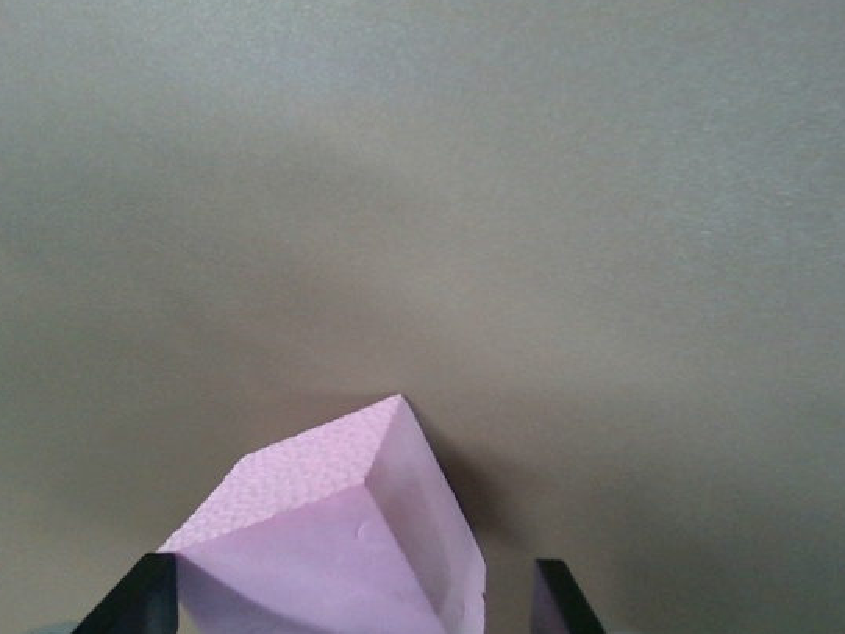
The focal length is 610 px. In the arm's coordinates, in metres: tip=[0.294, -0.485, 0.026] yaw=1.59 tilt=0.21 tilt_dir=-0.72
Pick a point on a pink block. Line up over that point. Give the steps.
Pink block: at (342, 605)
Going straight down, the gripper lands at: (355, 588)
Gap right in the image ≈ 0.002 m
Gap up in the image ≈ 0.011 m, after correcting for the viewing angle (in raw pixels, the point is below the landing spot)
Image right, in the arm's axes = (cos(yaw), sin(yaw)) = (cos(1.59), sin(1.59)) = (-0.019, 1.000)
Image up, in the arm's axes = (-sin(yaw), cos(yaw)) = (-1.000, -0.019)
Move = gap right · image right + gap up · image up = 0.002 · (-0.019, 1.000) + 0.011 · (-1.000, -0.019) = (-0.011, 0.002) m
New position = tip + move = (0.294, -0.485) + (-0.011, 0.002) = (0.283, -0.483) m
Distance to move = √((-0.011)² + 0.002²) = 0.011 m
Already lined up (within 0.02 m)? 0.011 < 0.02, so yes
